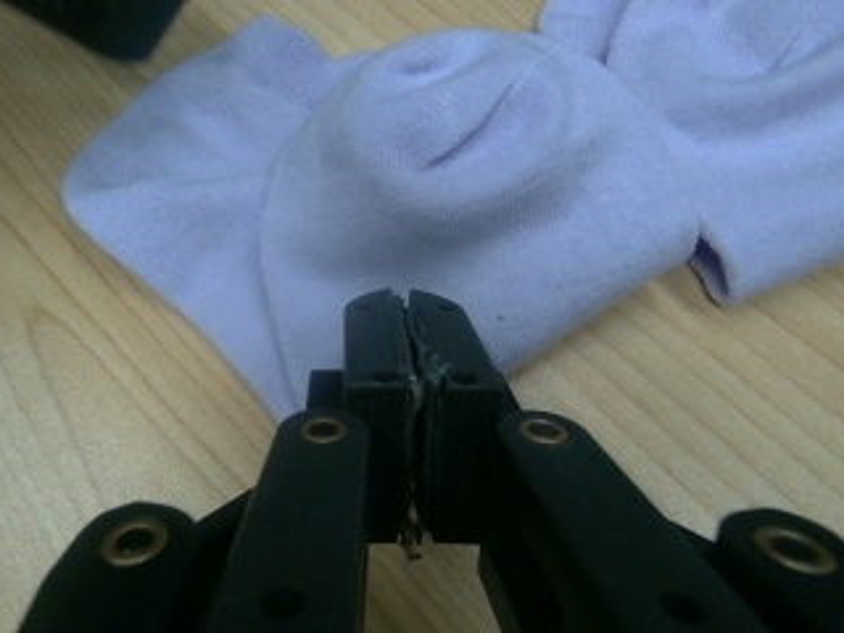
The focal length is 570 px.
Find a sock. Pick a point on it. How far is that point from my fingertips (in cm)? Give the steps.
Where the fingertips would meet: pixel (386, 360), depth ≈ 11.2 cm
Sock: pixel (476, 180), depth ≈ 10.5 cm
Forward = object depth - fingertip depth = 10.5 - 11.2 = -0.7 cm
Right of the fingertips ≈ 1.6 cm
Down from the fingertips ≈ -3.4 cm
Distance = sqrt(forward^2 + right^2 + down^2) = sqrt((-0.7)^2 + 1.6^2 + (-3.4)^2) = 3.8 cm
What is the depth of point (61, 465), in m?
0.107
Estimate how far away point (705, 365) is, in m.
0.116
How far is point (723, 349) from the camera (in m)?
0.117
